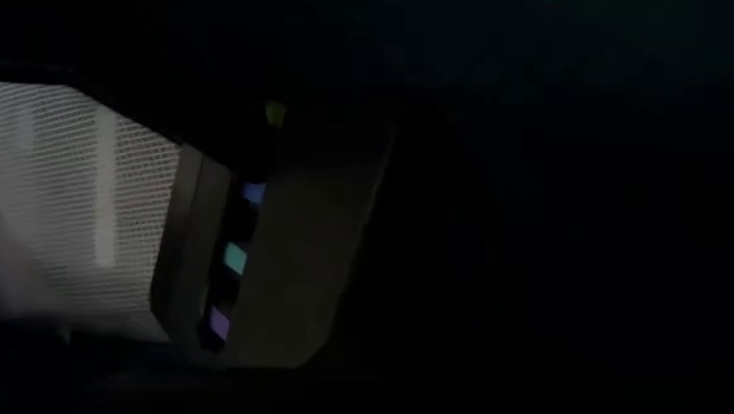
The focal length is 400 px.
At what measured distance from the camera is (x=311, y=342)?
85 mm

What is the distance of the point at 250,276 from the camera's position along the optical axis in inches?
3.68

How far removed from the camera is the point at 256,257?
93 millimetres

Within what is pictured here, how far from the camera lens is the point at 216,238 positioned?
4.00 inches

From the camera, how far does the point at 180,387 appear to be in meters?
0.04

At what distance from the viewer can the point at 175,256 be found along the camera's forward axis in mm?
111

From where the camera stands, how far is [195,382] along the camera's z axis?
35 millimetres

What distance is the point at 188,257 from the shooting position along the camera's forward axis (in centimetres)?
10.8
